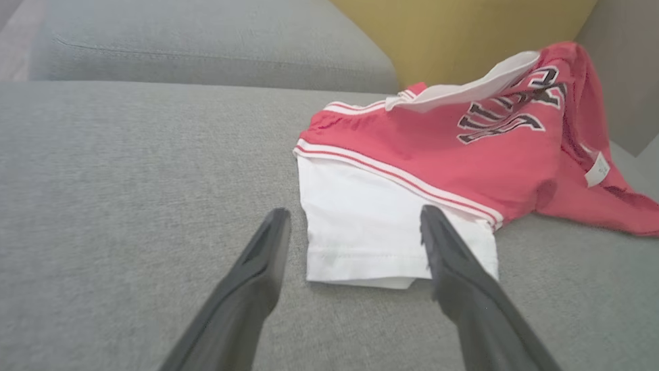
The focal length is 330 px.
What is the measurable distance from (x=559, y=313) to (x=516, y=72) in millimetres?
192

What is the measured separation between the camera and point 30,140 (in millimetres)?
210

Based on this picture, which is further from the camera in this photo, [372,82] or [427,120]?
[372,82]

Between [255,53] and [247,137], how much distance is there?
0.29m

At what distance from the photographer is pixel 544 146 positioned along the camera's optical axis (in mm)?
249

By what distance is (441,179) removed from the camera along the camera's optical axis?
0.25 meters

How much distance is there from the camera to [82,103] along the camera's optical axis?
0.848 ft

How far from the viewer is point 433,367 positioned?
15.5 centimetres

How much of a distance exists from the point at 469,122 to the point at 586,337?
19.0 cm

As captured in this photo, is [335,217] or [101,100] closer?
[335,217]

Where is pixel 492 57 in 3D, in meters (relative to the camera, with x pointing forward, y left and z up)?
(0.581, -0.298, 0.234)

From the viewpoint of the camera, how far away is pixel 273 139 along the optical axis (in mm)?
265

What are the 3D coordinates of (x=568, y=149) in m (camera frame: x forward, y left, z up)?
(0.339, -0.261, 0.040)

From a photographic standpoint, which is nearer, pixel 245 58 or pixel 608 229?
pixel 608 229

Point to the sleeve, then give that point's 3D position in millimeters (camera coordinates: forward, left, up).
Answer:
(367,227), at (196, -23, -25)

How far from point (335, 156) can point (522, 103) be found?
18.8 centimetres

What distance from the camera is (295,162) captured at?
0.25 metres

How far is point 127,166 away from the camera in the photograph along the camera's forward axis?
8.17 inches
